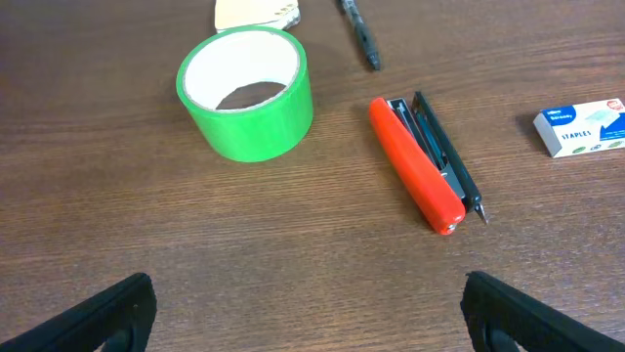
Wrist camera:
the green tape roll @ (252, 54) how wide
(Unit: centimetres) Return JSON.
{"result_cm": 8.0}

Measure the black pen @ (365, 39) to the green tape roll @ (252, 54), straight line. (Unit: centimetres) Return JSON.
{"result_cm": 10.3}

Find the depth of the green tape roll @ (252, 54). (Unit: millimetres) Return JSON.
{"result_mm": 247}

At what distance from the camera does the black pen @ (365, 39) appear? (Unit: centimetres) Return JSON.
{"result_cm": 28.0}

